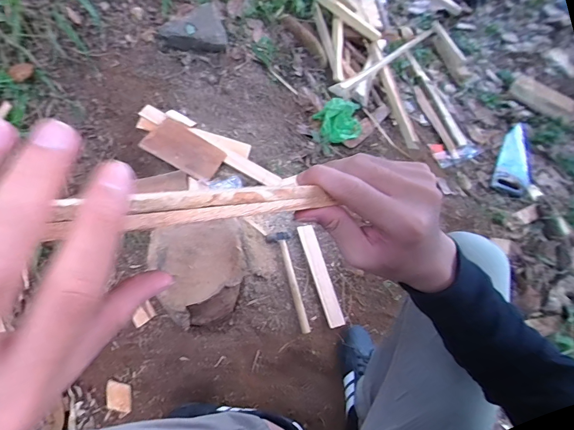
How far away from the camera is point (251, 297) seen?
2.598ft

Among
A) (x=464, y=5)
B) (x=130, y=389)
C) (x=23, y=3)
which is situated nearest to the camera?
(x=130, y=389)

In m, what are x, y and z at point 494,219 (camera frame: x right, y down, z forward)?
(0.726, 0.016, 1.228)

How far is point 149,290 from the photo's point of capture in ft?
0.586

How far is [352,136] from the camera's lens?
1.211 metres

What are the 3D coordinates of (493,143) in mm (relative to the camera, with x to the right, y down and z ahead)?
(959, -333, 1632)

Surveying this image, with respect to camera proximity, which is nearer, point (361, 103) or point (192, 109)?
point (192, 109)

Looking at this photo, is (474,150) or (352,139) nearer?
(352,139)

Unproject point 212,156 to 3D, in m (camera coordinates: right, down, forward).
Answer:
(-0.190, -0.148, 0.893)

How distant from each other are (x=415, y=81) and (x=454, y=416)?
157.6cm

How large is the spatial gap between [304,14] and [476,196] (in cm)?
96.6

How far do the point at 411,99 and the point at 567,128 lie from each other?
0.877 metres

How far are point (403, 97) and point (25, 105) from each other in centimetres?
139.2

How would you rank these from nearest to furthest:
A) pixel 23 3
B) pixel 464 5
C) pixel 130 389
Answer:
pixel 130 389 → pixel 23 3 → pixel 464 5

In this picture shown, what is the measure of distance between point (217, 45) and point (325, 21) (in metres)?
0.565

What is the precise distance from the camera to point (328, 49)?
135.7cm

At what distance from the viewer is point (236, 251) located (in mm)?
670

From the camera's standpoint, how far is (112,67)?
924 mm

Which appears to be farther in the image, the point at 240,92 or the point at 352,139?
the point at 352,139

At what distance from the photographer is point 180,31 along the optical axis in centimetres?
94.5

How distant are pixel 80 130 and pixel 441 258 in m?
0.943

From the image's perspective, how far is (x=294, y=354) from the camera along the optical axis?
771mm

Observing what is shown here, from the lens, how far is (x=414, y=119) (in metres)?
1.555
